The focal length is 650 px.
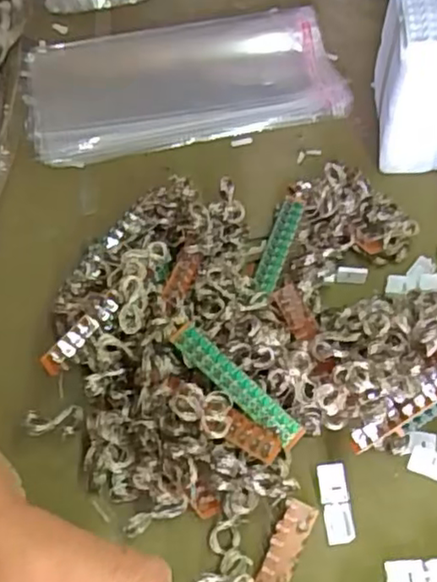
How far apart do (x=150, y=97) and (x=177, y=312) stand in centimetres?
29.7

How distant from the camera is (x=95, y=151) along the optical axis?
2.308 ft

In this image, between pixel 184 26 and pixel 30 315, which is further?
pixel 184 26

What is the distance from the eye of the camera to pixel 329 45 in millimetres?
771

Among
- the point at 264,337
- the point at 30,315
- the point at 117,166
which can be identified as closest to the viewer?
the point at 264,337

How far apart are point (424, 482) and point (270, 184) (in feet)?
1.068

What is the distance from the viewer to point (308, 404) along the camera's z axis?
1.607ft

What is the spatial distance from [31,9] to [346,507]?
2.329 feet

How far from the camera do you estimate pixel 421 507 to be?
19.07 inches

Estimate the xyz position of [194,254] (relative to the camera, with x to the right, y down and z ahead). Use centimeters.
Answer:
(-2.0, -3.1, 56.6)

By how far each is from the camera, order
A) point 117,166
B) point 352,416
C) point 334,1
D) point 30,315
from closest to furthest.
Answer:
1. point 352,416
2. point 30,315
3. point 117,166
4. point 334,1

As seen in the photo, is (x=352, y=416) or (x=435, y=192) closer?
(x=352, y=416)

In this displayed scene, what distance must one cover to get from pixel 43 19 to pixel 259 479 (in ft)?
2.130

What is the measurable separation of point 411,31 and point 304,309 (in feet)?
0.837

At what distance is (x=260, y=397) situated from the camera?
1.661ft

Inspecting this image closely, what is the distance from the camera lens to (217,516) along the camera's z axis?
0.480 meters

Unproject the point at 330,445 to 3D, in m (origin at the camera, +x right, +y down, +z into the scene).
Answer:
(0.086, 0.119, 0.499)

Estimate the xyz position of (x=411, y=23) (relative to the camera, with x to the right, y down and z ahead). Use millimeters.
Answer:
(167, -233, 557)

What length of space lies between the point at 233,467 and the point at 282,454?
0.047 m

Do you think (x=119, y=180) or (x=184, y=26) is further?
(x=184, y=26)

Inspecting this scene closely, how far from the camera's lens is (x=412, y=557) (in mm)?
464

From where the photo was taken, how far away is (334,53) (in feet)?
2.503

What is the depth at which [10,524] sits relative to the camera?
0.300m
